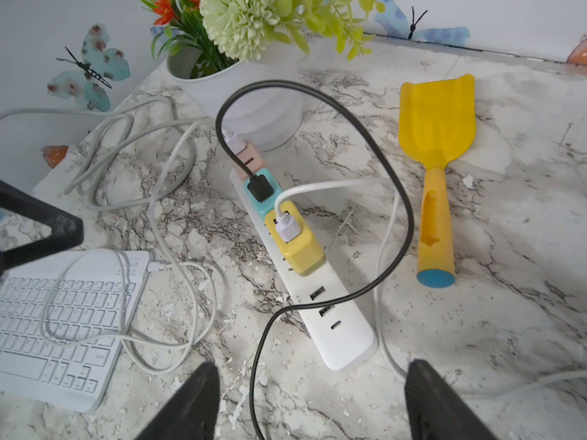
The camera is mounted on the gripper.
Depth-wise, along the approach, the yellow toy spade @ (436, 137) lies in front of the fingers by 0.225 m.
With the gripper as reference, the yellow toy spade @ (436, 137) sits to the right.
